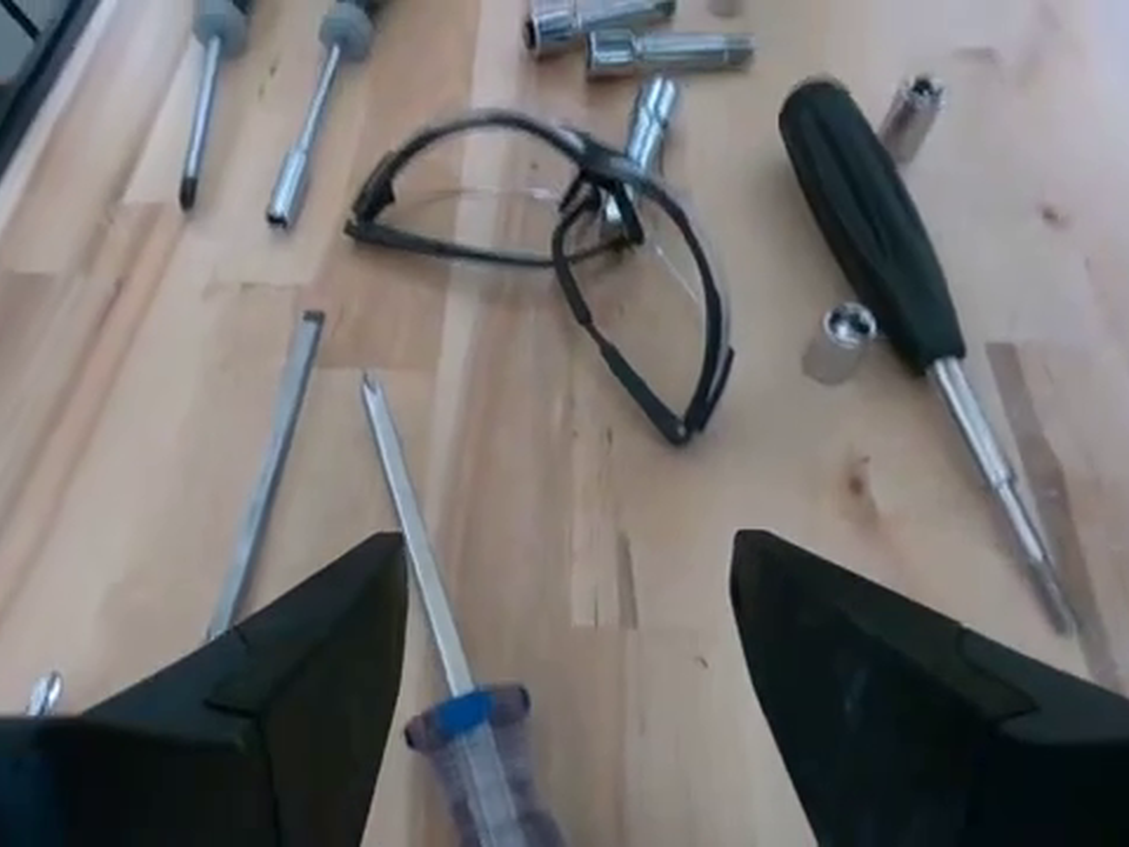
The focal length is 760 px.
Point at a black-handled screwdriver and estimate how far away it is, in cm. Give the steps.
Pixel: (854, 189)
Edges: (802, 86), (1071, 625)
Size in the image = sqrt((1071 - 802)**2 + (625 - 86)**2) = 602 px
Actual size ~ 19.3 cm
Depth = focal length * actual size / size in the image = 760 * 19.3 / 602 = 24.4 cm
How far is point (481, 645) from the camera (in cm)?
20.3
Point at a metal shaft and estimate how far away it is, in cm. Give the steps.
Pixel: (949, 375)
Edges: (941, 361), (1072, 627)
Size in the image = sqrt((1072 - 941)**2 + (627 - 361)**2) = 297 px
Actual size ~ 8.2 cm
Depth = focal length * actual size / size in the image = 760 * 8.2 / 297 = 21.0 cm
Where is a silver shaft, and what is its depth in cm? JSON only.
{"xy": [384, 427], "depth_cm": 23.4}
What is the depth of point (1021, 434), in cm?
22.9
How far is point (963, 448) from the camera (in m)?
0.228
